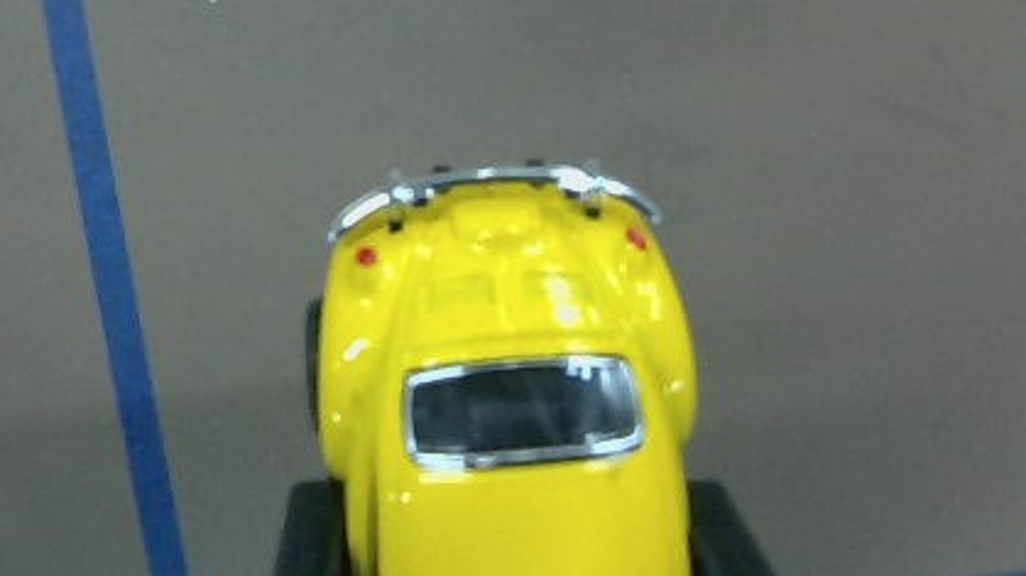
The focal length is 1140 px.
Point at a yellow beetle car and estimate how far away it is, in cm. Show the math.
Location: (503, 368)
Opposite edges: (322, 444), (681, 444)
Span in pixels = 681 - 322 = 359 px
Actual span ~ 4.5 cm
Depth = focal length * actual span / span in pixels = 1140 * 4.5 / 359 = 14.3 cm
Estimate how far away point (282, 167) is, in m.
0.286
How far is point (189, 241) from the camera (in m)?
0.289
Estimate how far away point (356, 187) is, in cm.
28.6
